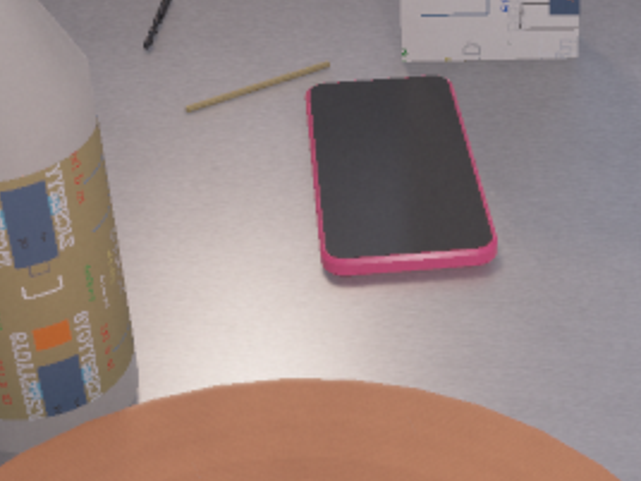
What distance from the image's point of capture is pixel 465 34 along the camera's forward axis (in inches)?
25.79

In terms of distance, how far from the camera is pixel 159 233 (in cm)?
55.6

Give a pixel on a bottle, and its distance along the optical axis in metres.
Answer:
[3, 185], 0.394 metres

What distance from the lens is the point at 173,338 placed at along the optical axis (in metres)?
0.50

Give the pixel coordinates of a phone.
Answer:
(395,178)

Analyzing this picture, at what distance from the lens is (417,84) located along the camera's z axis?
63.0 centimetres
